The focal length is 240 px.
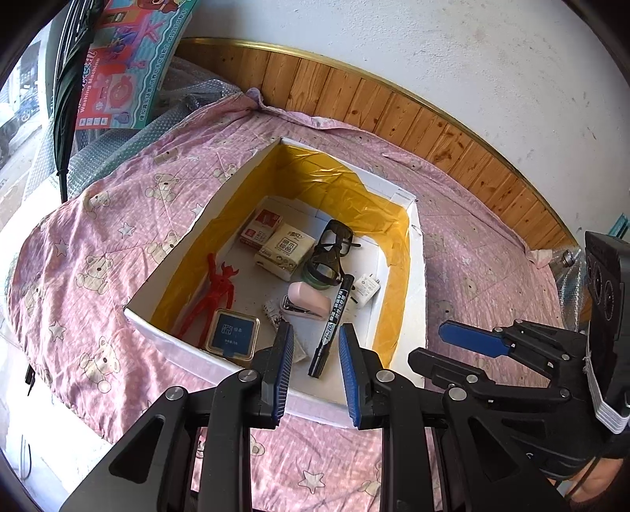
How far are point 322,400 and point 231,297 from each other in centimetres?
18.2

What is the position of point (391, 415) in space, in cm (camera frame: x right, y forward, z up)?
(2.3, 6.1, -4.5)

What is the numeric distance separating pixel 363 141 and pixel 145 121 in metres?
0.613

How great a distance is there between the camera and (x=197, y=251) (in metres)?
0.226

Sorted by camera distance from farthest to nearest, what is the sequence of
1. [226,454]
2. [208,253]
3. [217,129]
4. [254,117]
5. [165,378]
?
[254,117] > [217,129] > [208,253] > [165,378] > [226,454]

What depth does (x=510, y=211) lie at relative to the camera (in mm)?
657

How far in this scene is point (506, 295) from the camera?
1.605 feet

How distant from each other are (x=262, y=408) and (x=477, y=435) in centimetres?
7.0

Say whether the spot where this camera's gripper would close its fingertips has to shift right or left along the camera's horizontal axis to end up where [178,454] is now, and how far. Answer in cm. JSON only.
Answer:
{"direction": "left", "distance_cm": 3.7}

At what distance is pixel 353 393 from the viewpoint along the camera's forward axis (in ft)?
0.248

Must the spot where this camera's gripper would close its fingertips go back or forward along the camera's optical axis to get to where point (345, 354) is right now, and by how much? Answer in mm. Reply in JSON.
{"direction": "back", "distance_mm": 31}

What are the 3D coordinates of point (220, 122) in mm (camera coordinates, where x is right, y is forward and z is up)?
(-241, 505, 370)

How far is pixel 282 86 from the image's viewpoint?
56.8cm

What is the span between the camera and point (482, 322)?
15.76 inches

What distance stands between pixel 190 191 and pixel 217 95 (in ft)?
1.110

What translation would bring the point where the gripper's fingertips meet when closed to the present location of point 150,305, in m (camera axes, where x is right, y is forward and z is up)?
(-0.130, 0.027, 0.005)

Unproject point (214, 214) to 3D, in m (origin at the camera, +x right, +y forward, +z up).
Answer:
(-0.104, 0.231, 0.054)

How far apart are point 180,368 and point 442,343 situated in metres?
0.374

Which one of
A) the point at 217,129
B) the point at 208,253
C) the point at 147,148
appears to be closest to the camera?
the point at 208,253

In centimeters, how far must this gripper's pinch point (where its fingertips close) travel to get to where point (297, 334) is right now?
16.4

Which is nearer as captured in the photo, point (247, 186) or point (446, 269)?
point (247, 186)

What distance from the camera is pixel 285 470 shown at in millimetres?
182

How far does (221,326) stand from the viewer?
0.212 m

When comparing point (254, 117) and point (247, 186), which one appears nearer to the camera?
point (247, 186)

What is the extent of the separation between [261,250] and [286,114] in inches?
19.79

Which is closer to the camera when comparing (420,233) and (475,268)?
(420,233)

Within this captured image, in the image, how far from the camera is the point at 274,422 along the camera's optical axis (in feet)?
0.215
